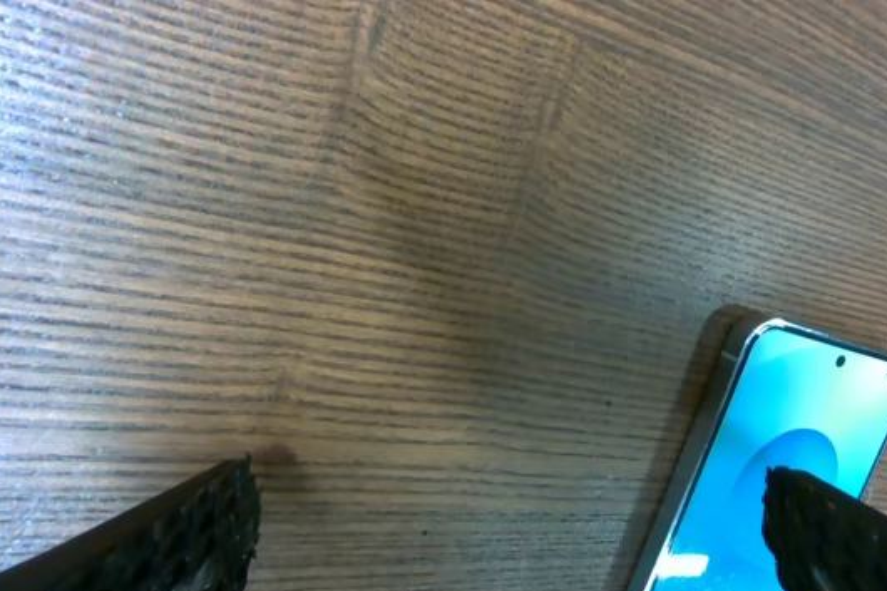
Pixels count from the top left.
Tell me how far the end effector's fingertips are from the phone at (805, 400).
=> roughly 9.2 cm
